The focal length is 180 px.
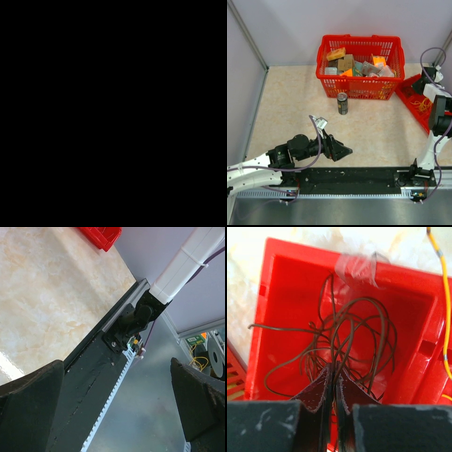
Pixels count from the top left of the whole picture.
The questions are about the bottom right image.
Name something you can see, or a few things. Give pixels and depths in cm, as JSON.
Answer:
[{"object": "red tray", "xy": [278, 293], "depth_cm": 13.3}]

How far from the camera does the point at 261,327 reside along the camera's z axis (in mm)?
131

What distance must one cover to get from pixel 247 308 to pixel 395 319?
19.0 cm

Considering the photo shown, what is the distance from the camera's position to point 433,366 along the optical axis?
0.091 metres

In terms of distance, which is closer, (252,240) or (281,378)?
(281,378)

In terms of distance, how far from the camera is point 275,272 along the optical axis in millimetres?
123

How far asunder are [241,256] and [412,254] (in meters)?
0.205

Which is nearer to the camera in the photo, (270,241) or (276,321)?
(270,241)

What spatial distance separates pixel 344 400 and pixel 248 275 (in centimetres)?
22.3

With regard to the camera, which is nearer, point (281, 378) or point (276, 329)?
point (276, 329)

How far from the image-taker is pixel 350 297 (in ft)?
0.581

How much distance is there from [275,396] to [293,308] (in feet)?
0.281

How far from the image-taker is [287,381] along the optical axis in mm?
182

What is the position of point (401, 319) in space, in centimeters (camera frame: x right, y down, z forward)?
(5.5, -1.8, 16.4)

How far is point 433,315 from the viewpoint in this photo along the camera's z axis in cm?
8.9

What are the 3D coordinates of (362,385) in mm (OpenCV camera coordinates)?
(22, 44, 175)

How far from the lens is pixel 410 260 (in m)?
0.157

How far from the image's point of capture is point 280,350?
0.160 metres
